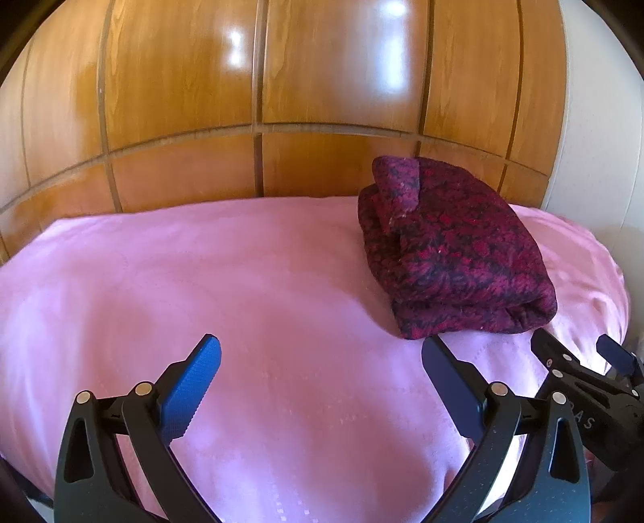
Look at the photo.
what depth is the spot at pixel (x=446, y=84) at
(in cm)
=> 39.8 centimetres
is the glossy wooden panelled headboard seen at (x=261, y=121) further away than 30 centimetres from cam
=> yep
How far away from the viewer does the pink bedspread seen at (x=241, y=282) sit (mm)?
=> 287 millimetres
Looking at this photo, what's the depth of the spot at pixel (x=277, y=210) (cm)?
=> 44.8 centimetres
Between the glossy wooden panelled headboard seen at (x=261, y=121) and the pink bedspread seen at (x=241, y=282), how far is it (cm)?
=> 30.9 centimetres
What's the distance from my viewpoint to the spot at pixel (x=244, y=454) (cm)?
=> 13.9 centimetres
